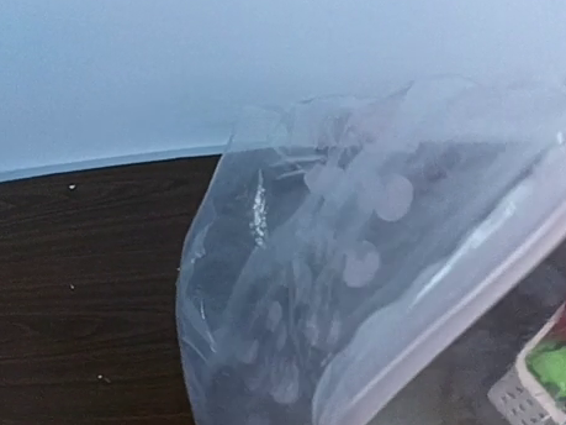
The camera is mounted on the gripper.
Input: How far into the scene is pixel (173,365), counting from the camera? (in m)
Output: Roughly 0.351 metres.
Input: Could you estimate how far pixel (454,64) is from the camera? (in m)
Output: Roughly 0.510 metres.
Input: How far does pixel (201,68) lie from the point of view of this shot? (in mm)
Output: Roughly 482 millimetres.
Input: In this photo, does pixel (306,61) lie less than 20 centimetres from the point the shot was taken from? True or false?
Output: False.
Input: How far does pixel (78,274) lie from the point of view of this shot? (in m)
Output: Roughly 0.414 metres.
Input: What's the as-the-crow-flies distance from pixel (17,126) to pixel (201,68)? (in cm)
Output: Roughly 27.4 centimetres.
